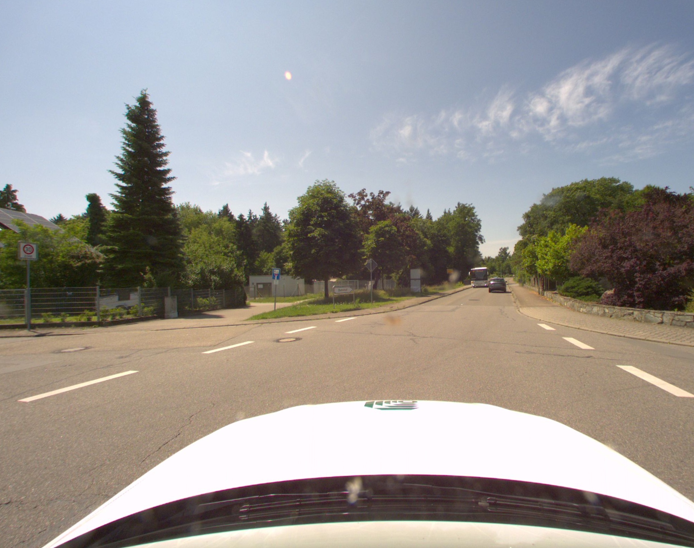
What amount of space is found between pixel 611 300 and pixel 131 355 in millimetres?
15787

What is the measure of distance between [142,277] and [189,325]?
994 centimetres

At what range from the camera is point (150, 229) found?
2293 centimetres

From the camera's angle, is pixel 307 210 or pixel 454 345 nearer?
pixel 454 345

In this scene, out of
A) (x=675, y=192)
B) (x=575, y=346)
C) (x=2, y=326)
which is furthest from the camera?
(x=675, y=192)

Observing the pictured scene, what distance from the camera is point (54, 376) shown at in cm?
646

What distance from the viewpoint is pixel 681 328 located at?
805cm

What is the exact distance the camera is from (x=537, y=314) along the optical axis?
12.9 m

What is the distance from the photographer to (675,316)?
8524 millimetres

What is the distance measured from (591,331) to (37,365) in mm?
13731

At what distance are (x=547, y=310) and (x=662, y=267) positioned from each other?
4461mm

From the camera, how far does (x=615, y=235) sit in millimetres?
11761

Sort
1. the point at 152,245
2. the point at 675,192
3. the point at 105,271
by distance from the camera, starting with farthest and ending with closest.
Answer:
the point at 675,192, the point at 152,245, the point at 105,271

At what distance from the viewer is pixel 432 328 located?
9783 mm

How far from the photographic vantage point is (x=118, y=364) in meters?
7.36

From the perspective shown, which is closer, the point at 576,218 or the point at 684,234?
the point at 684,234

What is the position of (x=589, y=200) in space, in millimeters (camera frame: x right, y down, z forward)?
(55358, -16702, 67746)

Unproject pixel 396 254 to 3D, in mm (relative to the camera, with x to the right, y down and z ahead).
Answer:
(4592, -1727, 28725)

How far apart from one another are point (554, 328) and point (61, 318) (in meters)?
22.0

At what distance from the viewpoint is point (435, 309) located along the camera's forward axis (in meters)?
16.4

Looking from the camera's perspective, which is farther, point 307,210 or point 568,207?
point 568,207

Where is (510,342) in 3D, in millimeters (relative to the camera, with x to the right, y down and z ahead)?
(3845, 1586, 7140)

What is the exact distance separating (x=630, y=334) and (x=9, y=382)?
13492 mm
